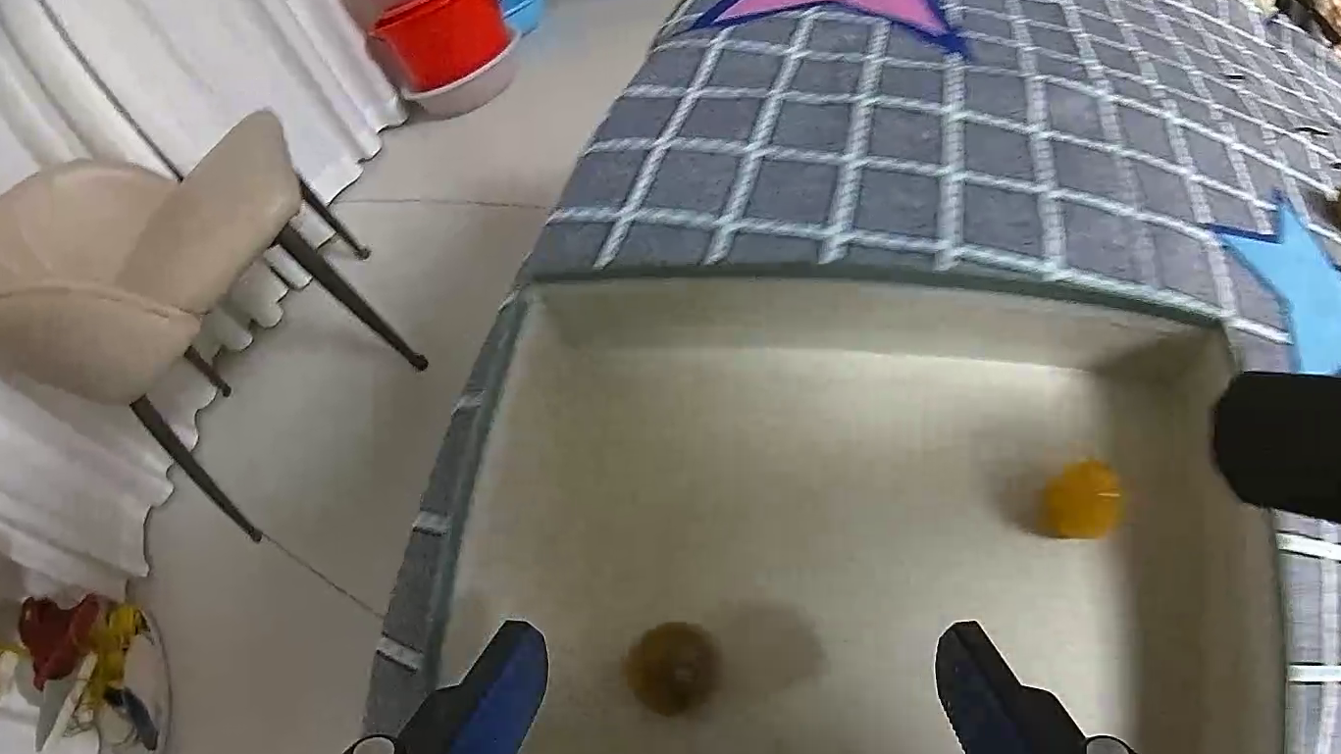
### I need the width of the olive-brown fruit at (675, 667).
2 cm.

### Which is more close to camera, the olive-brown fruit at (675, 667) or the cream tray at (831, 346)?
The olive-brown fruit.

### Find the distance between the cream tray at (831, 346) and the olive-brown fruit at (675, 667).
10 cm.

